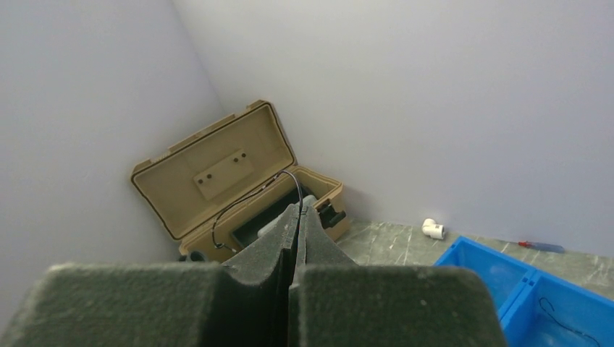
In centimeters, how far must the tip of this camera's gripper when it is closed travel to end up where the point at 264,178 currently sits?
88.1

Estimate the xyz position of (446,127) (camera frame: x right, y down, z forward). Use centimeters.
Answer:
(29.9, -10.0, 70.0)

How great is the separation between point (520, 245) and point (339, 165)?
1.648ft

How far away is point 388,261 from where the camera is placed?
2.728ft

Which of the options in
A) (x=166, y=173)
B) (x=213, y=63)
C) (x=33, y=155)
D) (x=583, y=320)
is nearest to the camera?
(x=583, y=320)

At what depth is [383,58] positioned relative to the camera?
686mm

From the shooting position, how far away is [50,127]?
0.68 m

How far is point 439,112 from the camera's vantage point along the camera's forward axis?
689 mm

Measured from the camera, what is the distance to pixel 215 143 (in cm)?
90.6

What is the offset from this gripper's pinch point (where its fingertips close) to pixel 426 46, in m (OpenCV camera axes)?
(0.232, -0.270, 0.475)

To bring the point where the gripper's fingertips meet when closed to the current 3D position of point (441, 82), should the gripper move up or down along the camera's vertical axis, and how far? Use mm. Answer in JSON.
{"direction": "up", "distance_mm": 206}

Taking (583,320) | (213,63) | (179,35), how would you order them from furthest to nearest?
(213,63) > (179,35) > (583,320)

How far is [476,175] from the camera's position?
2.383 ft

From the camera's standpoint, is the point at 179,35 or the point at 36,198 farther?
the point at 179,35

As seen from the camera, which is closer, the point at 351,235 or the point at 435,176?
the point at 435,176

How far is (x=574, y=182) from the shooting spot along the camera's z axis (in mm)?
622

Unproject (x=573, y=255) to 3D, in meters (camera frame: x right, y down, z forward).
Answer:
(0.580, 0.186, 0.692)

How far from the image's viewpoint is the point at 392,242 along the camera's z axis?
881 mm

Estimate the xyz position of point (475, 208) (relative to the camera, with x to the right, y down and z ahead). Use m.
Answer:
(0.404, 0.091, 0.776)

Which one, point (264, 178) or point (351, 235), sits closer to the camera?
point (351, 235)

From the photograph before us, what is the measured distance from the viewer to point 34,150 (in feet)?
2.16

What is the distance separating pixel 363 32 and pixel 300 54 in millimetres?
182

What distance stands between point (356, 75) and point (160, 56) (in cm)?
54.5

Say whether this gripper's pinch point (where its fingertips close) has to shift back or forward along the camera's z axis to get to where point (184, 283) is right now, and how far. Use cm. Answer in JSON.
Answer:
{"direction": "back", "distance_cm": 11.7}

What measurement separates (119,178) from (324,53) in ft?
1.97

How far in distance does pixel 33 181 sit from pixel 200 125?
1.409 ft

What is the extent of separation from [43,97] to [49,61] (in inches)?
3.22
